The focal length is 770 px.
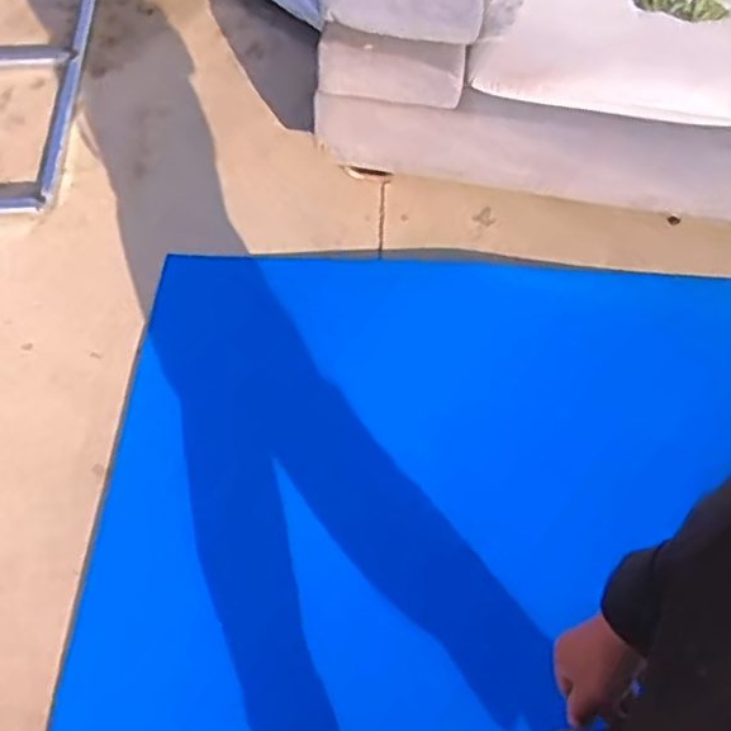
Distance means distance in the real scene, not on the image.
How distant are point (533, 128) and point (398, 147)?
30.3cm

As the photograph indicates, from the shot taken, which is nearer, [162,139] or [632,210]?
[632,210]

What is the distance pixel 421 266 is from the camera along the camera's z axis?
5.684ft

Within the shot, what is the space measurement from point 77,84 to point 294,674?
1575 mm

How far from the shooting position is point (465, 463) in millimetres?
1833

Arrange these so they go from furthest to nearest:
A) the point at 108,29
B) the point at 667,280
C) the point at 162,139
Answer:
the point at 108,29, the point at 162,139, the point at 667,280

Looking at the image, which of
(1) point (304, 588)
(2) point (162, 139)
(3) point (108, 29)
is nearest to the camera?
(1) point (304, 588)

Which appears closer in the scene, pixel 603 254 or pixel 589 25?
pixel 589 25

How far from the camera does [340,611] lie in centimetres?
140.2

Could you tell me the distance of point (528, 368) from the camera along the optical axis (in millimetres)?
1828

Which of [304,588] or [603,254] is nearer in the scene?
[304,588]

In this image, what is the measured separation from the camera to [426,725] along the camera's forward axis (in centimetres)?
132.1

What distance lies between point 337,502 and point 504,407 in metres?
0.554

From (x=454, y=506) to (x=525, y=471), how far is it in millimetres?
185

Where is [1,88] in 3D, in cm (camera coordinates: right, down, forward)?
(-95.6, -73.2, 196.3)

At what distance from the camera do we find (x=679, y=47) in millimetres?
1500

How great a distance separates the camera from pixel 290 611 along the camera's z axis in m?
1.413

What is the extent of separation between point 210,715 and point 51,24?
74.55 inches

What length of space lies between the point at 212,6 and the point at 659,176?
4.708ft

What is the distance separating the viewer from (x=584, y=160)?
63.42 inches

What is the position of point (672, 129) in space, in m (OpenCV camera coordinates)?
(0.624, -0.481, 1.504)

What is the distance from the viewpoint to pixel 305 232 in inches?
70.57

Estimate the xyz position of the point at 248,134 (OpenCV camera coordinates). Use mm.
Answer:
(-292, -580, 1872)
